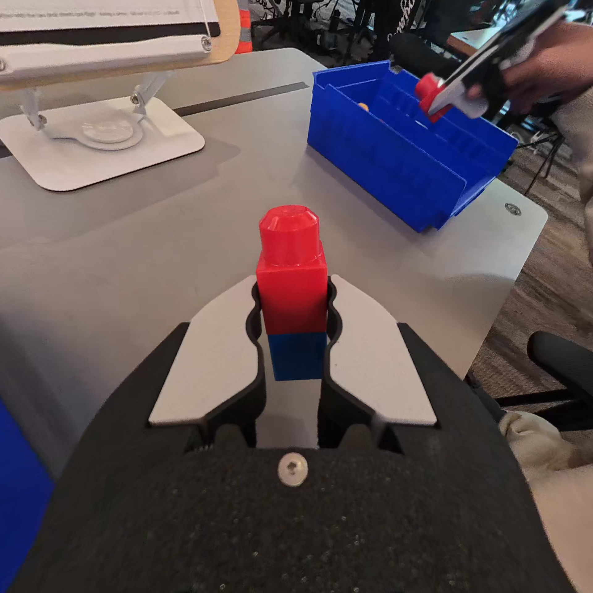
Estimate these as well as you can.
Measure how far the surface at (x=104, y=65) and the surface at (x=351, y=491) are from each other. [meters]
Approximately 0.362 meters.
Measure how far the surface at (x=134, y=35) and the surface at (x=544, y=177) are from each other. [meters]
Approximately 3.247 meters.
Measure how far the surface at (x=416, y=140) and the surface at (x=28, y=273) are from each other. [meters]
Approximately 0.633 meters.
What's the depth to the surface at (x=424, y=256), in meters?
0.375 meters or so.
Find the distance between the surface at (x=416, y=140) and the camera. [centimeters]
Approximately 49.5 centimeters.
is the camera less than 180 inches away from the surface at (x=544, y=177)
yes
